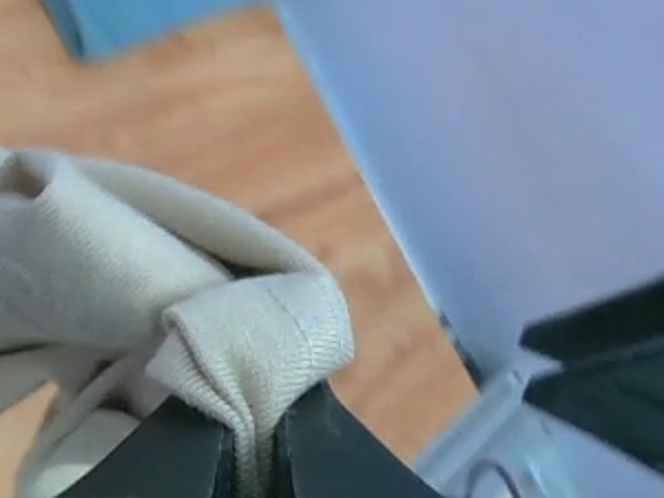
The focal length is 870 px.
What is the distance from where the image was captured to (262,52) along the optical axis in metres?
0.847

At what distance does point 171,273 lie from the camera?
0.412ft

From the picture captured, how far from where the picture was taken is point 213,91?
0.787 meters

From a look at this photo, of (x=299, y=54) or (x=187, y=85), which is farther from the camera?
(x=299, y=54)

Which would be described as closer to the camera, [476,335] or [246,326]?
[246,326]

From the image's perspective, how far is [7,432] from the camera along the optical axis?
1.840 ft

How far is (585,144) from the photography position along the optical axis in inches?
32.11

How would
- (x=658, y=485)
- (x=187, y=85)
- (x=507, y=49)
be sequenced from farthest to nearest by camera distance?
(x=658, y=485)
(x=507, y=49)
(x=187, y=85)

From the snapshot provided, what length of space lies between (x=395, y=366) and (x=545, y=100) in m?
0.286

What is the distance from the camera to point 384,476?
86mm

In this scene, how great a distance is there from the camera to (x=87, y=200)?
0.430ft

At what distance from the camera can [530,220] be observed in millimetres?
875

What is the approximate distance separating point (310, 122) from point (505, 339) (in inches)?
12.45

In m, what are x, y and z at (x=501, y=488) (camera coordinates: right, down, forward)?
(0.166, 0.237, 0.878)

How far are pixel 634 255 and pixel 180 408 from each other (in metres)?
0.785

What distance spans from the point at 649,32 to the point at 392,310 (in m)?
0.339

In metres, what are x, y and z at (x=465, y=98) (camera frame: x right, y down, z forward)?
(0.131, -0.150, 0.865)

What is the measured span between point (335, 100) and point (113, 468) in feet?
2.874

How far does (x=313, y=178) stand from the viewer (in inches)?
33.04

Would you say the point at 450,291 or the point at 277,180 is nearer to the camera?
the point at 277,180

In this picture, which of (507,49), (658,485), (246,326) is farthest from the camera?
(658,485)

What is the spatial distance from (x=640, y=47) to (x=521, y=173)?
166 millimetres

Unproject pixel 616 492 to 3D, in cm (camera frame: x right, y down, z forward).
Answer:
(29.5, 25.4, 93.1)
